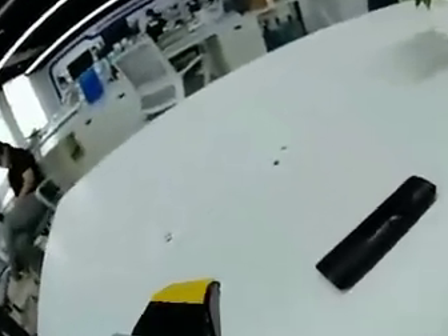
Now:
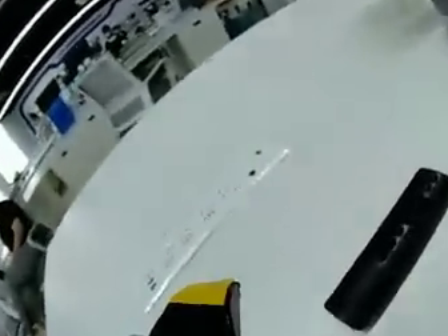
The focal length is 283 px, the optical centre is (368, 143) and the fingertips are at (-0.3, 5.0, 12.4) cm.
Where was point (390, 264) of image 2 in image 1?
[375, 242]
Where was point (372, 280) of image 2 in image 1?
[359, 252]
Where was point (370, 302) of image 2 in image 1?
[354, 267]
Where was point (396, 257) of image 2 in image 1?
[381, 238]
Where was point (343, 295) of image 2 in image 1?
[332, 259]
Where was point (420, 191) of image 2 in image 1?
[409, 192]
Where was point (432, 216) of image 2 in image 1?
[413, 213]
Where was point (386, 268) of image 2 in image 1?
[372, 244]
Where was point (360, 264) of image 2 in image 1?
[351, 239]
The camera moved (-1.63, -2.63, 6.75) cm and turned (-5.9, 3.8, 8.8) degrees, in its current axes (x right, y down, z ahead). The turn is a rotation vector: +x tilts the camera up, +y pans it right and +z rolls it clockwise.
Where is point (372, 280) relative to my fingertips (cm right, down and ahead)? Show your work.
In image 1: (359, 252)
Lens distortion: too large to triangulate
Depth ≈ 20.0 cm
Right of the camera ≈ 0.3 cm
Down from the camera ≈ 10.6 cm
Offset = (right, down, depth) - fingertips = (0.3, 10.6, 20.0) - (-0.3, 5.0, 12.4) = (0.6, 5.6, 7.6) cm
Between the fingers? no
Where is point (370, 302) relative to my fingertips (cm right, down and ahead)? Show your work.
In image 1: (354, 267)
Lens distortion: too large to triangulate
Depth ≈ 19.0 cm
Right of the camera ≈ 0.1 cm
Down from the camera ≈ 12.0 cm
Offset = (right, down, depth) - fingertips = (0.1, 12.0, 19.0) - (-0.3, 5.0, 12.4) = (0.4, 7.0, 6.6) cm
Between the fingers? no
